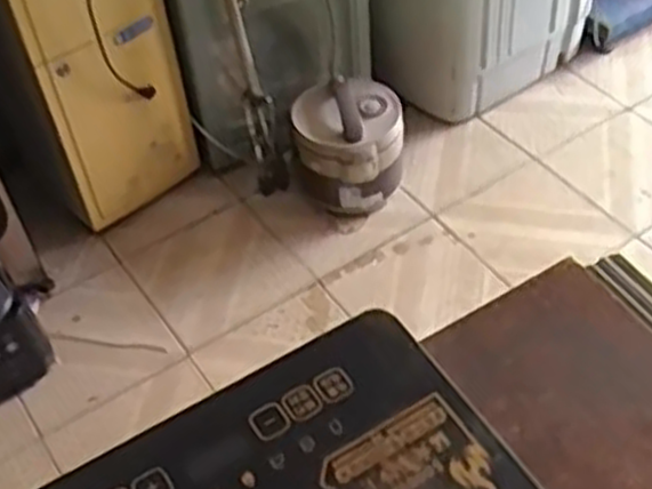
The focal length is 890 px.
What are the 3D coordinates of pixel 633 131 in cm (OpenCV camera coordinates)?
(68.9, -25.2, 199.0)

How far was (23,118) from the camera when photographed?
1.848m

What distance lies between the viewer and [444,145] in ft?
6.287

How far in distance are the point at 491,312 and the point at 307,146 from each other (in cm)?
104.2

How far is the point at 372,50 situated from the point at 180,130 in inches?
16.57

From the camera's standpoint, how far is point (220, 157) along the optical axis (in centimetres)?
181.5

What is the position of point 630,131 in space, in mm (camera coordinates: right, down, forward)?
(684, -252, 1990)

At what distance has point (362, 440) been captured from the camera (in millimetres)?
576

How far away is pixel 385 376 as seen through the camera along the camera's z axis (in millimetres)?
604

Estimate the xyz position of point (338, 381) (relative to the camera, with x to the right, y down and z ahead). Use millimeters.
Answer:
(8, 92, 603)

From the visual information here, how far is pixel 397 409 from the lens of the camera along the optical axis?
0.590 meters

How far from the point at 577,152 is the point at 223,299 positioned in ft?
2.761

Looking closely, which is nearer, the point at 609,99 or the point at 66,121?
the point at 66,121

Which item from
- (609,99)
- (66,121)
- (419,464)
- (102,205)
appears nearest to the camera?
(419,464)

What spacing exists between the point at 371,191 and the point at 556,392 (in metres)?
1.120

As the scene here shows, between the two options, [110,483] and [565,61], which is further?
[565,61]

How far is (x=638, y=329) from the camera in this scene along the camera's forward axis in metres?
0.709

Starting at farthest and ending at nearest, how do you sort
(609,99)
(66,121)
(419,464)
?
(609,99) → (66,121) → (419,464)

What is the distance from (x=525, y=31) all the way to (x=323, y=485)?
1.561m

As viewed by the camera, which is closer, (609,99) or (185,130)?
(185,130)

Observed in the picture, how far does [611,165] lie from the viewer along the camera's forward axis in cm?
193.8

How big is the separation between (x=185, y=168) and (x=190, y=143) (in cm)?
5.7

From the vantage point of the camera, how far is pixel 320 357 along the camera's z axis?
612 mm
